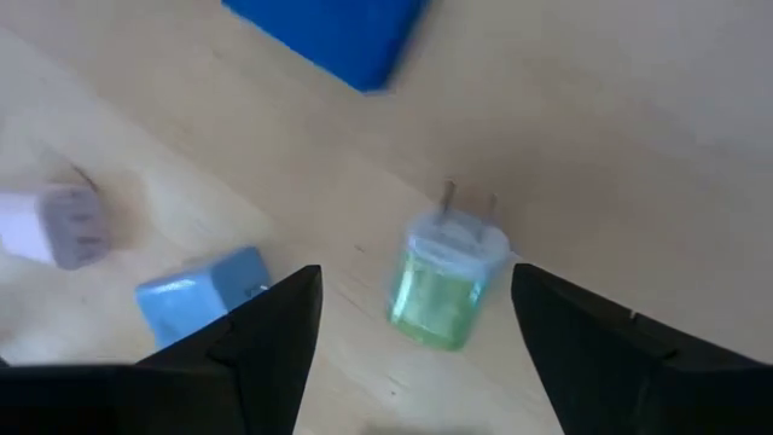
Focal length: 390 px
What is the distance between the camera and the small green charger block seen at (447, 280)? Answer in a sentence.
From where the picture was taken, the small green charger block seen at (447, 280) is about 11.2 cm away.

